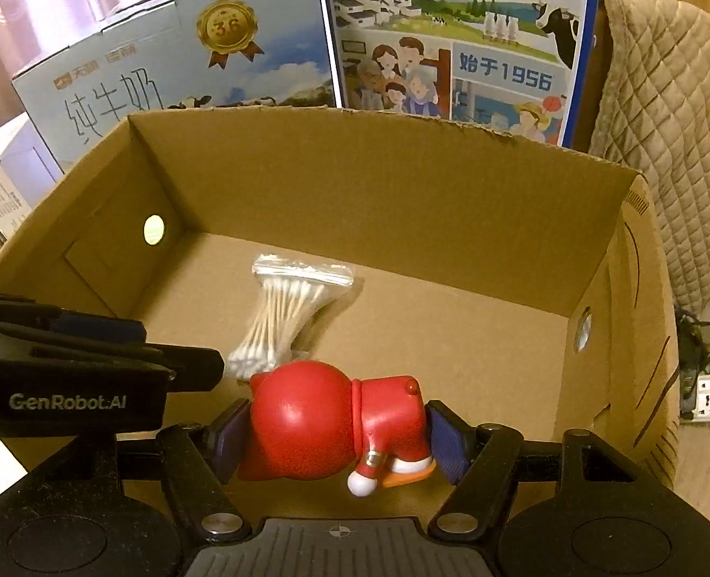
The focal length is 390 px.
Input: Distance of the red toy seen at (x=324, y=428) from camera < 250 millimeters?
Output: Yes.
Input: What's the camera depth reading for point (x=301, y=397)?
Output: 119 millimeters.
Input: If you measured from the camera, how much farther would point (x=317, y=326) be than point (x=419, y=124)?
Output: 84 millimeters.
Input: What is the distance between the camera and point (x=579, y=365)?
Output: 201 millimeters.
